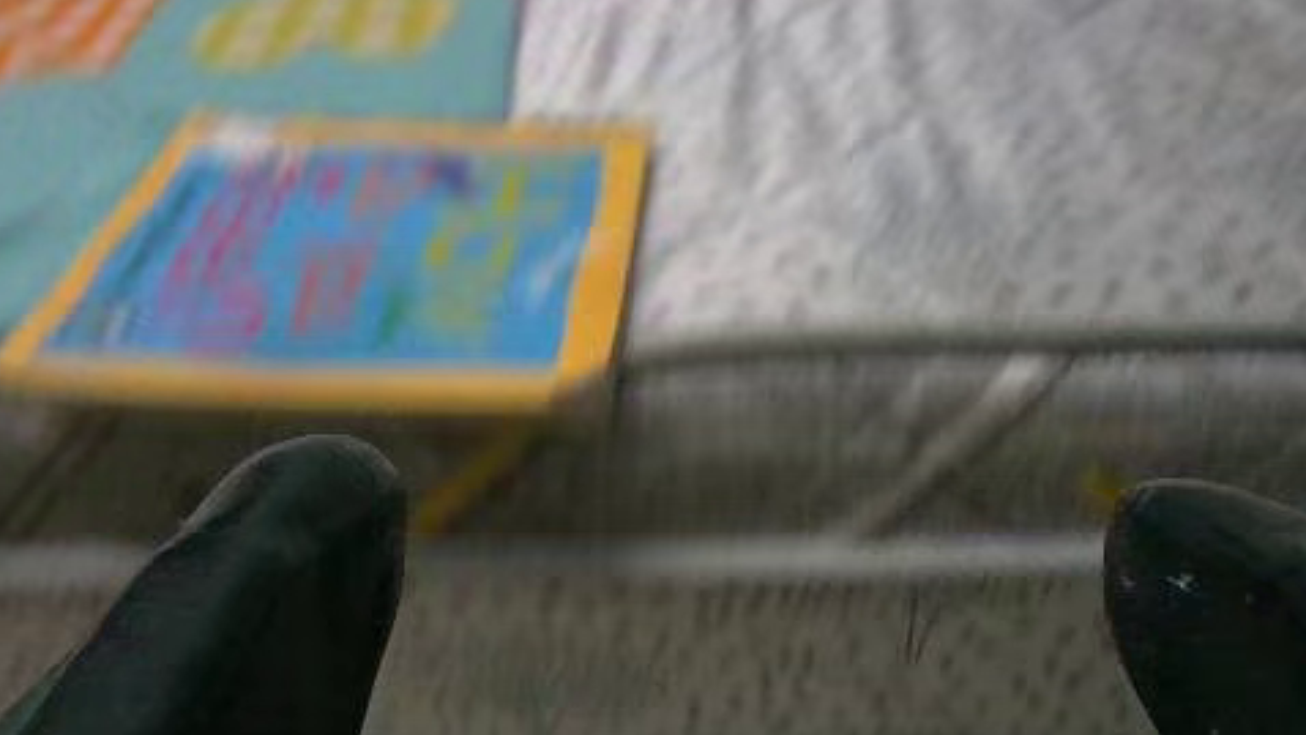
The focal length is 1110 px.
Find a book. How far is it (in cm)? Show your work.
Pixel: (337, 263)
Opposite edges: (78, 259), (630, 274)
Apparent size = √((630 − 78)² + (274 − 259)²) = 552 px
Physical size ≈ 19.0 cm
Distance = focal length × physical size / apparent size = 1110 × 19.0 / 552 = 38.2 cm
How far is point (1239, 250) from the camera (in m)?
0.374
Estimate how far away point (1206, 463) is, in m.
0.347
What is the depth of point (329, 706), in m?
0.082
